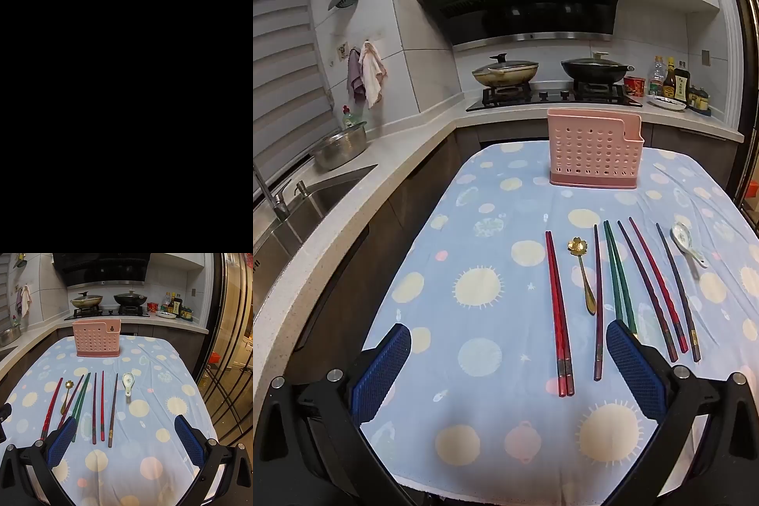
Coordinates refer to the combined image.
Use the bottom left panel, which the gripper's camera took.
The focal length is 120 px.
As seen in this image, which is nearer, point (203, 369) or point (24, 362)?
point (24, 362)

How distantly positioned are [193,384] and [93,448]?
364 millimetres

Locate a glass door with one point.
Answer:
[242, 359]

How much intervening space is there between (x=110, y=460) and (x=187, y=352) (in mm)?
1094

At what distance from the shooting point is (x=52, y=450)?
58mm

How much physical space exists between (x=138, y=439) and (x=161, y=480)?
10.3cm

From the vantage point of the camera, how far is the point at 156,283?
3.412ft

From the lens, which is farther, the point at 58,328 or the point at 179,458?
the point at 58,328

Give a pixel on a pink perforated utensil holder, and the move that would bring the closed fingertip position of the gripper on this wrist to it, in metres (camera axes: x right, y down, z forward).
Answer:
(97, 341), offset (-0.112, -0.186, 0.310)

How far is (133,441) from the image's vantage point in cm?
22.9

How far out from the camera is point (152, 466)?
18.4 centimetres

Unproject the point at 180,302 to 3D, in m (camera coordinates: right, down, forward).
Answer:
(0.540, -0.773, 0.942)

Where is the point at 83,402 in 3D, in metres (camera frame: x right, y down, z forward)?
(-0.114, 0.059, 0.301)

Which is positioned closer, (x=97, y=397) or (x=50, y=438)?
(x=50, y=438)

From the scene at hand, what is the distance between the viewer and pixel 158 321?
831 mm

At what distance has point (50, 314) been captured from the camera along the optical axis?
2.816 ft

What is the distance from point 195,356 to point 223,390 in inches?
17.16

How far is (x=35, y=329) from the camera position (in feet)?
2.52

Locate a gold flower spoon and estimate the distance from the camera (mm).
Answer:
(66, 395), 313 mm

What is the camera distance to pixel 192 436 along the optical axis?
0.07 meters

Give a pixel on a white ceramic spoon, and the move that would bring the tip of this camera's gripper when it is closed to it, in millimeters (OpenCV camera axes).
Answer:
(128, 382), offset (5, -32, 236)
